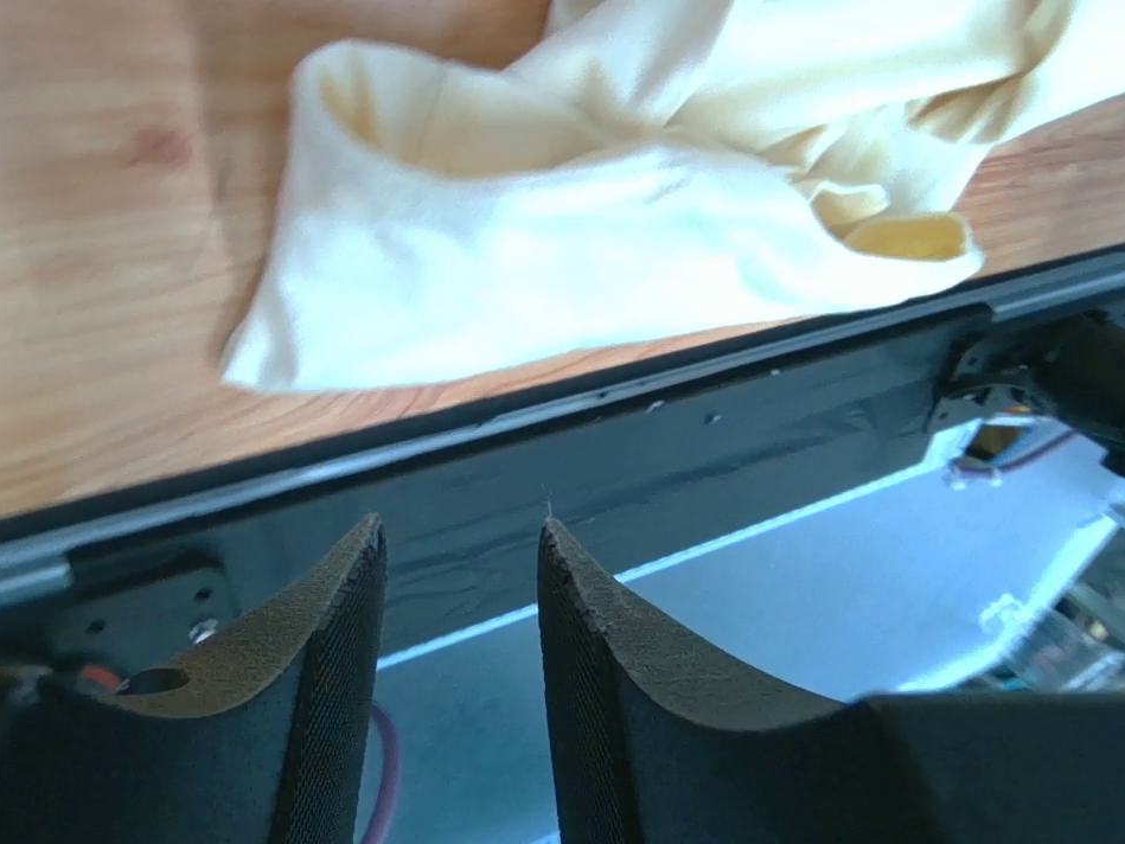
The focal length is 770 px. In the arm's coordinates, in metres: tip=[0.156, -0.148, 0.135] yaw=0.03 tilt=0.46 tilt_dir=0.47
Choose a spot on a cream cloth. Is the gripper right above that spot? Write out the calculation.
Cream cloth: pixel (809, 128)
Spot straight below the gripper: (297, 257)
Error right in the image ≈ 0.200 m
Error up in the image ≈ 0.016 m
Image right, in the arm's axes = (cos(yaw), sin(yaw)) = (cos(0.03), sin(0.03)) = (1.000, 0.030)
Image up, in the arm's axes = (-sin(yaw), cos(yaw)) = (-0.030, 1.000)
Move = error right × image right + error up × image up = 0.200 × (1.000, 0.030) + 0.016 × (-0.030, 1.000) = (0.200, 0.022) m
New position = tip + move = (0.156, -0.148) + (0.200, 0.022) = (0.356, -0.126) m
Length of the move = √(0.200² + 0.022²) = 0.201 m
Lined up (within 0.02 m)? 0.201 ≥ 0.02, so no
